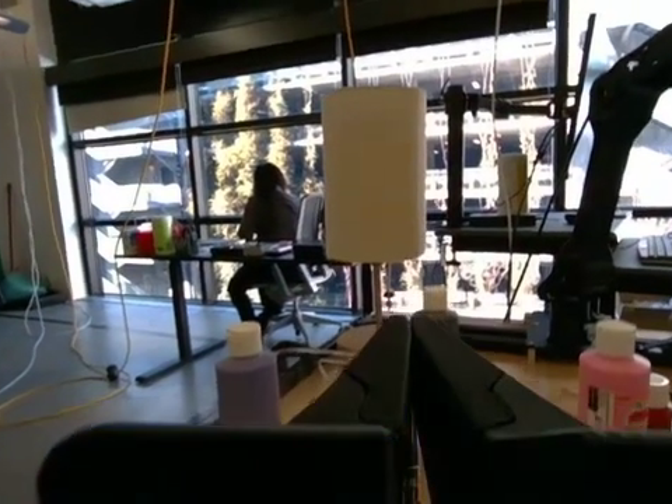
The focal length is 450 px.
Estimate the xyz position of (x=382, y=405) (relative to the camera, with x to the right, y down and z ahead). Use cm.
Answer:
(0.7, 2.2, 6.3)

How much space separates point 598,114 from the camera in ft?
1.880

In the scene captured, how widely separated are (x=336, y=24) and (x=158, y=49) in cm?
161.5

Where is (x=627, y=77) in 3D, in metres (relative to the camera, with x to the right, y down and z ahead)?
(0.361, -0.216, 0.536)

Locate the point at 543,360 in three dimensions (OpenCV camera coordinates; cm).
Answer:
(32.1, 16.8, 67.8)

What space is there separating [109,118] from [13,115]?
2.849 feet

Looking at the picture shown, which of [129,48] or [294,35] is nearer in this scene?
[294,35]

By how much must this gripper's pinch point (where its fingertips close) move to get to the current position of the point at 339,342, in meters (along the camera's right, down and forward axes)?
(-0.010, 0.129, 0.642)

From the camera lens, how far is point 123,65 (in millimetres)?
4119

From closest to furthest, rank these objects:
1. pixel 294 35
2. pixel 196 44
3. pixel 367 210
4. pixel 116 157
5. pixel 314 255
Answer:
1. pixel 367 210
2. pixel 314 255
3. pixel 294 35
4. pixel 196 44
5. pixel 116 157

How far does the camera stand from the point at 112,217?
4.595 m

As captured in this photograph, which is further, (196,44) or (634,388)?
(196,44)

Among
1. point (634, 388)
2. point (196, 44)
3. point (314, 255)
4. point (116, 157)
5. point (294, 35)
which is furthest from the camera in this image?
point (116, 157)

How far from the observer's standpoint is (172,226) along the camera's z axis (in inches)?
101.25

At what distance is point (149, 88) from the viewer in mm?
4204

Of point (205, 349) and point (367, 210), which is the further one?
point (205, 349)

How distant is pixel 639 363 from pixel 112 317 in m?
4.591

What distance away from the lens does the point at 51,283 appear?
466.3cm

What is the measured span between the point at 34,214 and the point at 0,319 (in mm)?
1029

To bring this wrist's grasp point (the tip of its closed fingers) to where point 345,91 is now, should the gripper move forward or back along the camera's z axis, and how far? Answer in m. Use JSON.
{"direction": "forward", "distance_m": 0.518}

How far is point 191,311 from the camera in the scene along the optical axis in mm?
4212

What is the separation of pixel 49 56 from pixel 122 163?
4.153ft

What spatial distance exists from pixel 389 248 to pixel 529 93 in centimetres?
298.0

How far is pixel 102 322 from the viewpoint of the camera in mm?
4145

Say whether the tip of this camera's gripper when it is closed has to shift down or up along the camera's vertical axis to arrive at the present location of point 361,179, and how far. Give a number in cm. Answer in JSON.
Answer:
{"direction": "up", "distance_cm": 12.2}

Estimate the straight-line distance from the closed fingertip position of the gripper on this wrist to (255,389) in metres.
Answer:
0.283

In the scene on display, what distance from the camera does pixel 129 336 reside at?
3.706 metres
